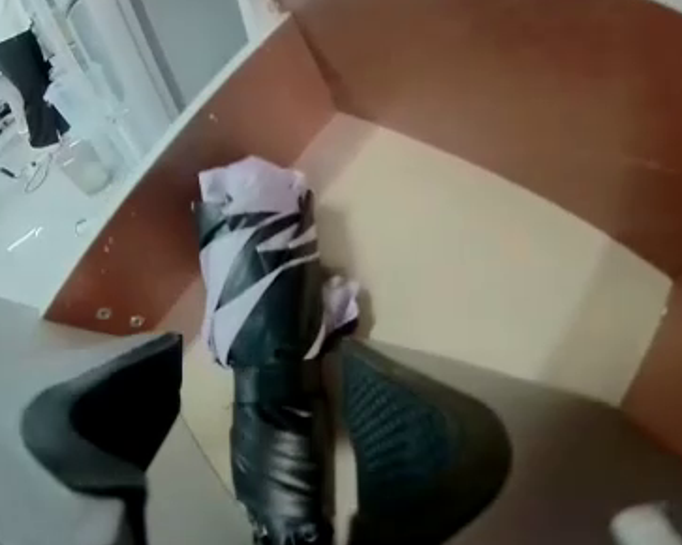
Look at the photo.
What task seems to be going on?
Picking up or placing a wrapped bundle
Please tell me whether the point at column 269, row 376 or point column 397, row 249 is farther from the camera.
Point column 397, row 249, it's more distant.
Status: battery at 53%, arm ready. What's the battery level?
53%
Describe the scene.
Two dark gripper fingers reach into a box with reddish-brown sides and a pale bottom. Between and beyond them is a long bundle of shiny black material and pale purple material. At the top left, outside the box, part of a person in dark trousers can be seen in a bright room.
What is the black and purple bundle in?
The bundle is in the box with reddish-brown sides.
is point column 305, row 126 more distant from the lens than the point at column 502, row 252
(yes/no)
yes
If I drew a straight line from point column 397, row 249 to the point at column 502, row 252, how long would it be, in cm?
~6.1 cm
